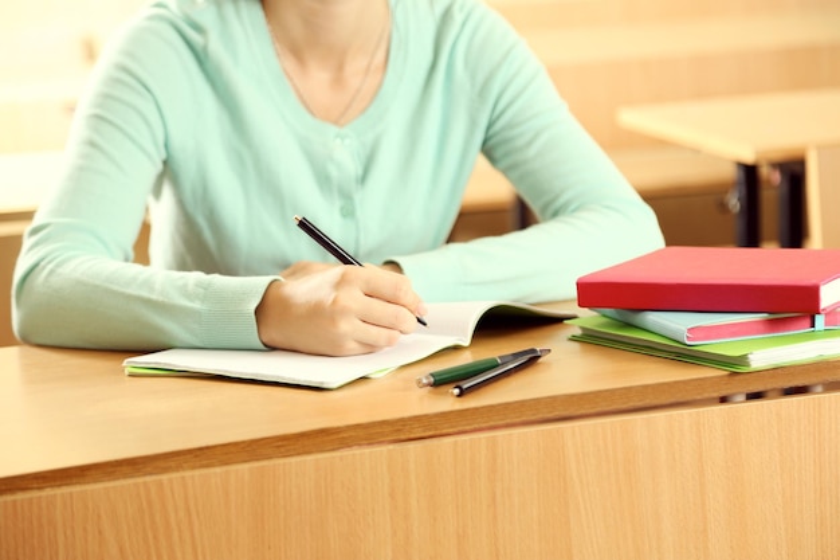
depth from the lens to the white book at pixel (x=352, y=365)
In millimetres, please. 1540 millimetres
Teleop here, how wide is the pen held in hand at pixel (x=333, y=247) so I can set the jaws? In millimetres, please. 9 millimetres
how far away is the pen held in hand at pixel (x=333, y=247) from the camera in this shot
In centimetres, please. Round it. 166 centimetres
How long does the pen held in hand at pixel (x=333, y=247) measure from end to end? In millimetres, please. 129 millimetres
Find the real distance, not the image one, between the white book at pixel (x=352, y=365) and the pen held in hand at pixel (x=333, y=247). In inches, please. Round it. 6 inches
